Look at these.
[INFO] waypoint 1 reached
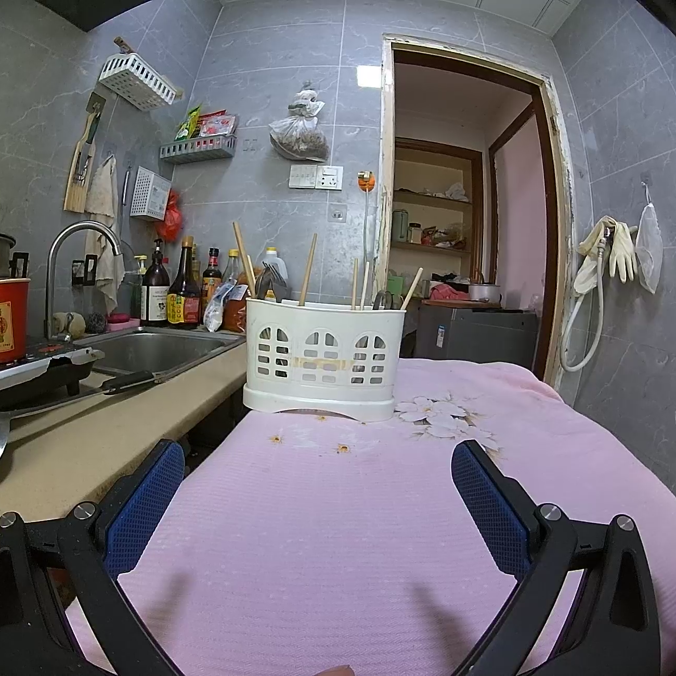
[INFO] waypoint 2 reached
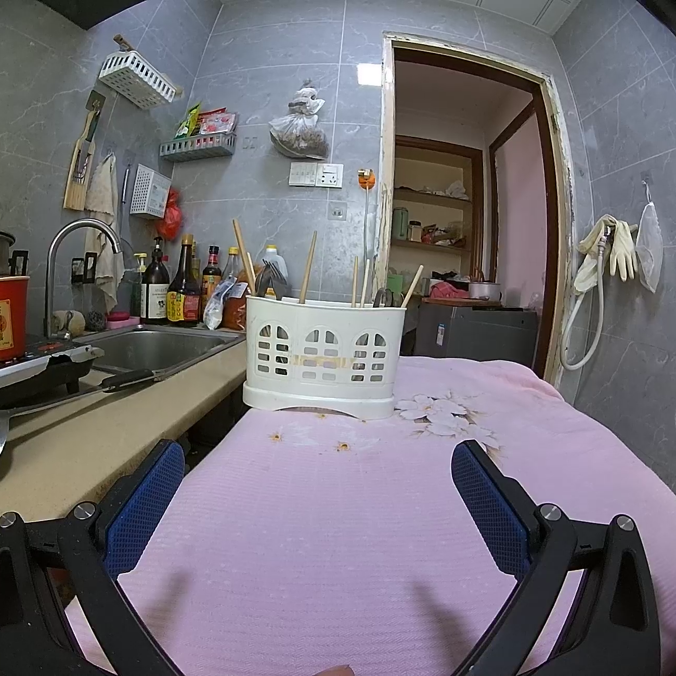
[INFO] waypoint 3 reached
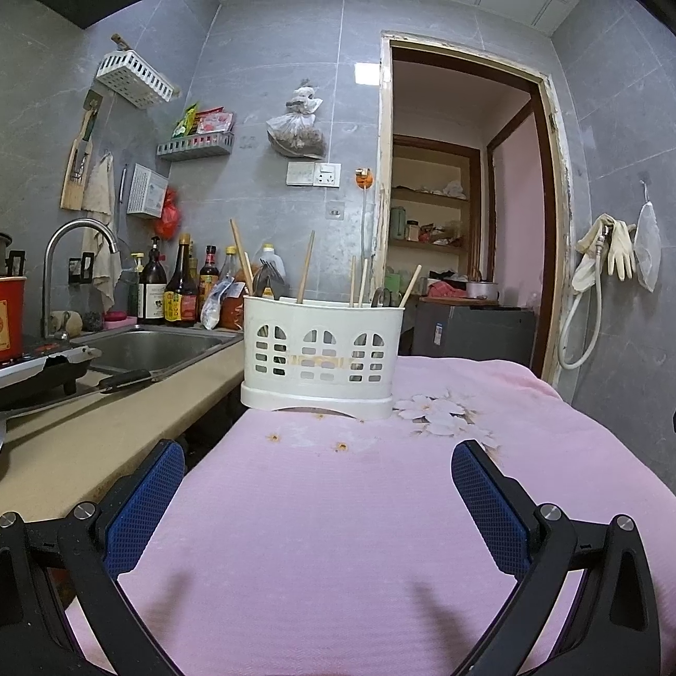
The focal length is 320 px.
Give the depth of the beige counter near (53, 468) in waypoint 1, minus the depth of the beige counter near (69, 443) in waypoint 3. -3.6 centimeters
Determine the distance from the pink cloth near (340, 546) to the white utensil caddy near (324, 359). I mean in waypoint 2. around 21.1 centimeters
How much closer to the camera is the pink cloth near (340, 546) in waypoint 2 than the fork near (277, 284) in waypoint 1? 73.4 centimeters
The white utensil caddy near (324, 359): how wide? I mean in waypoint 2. around 11.4 centimeters
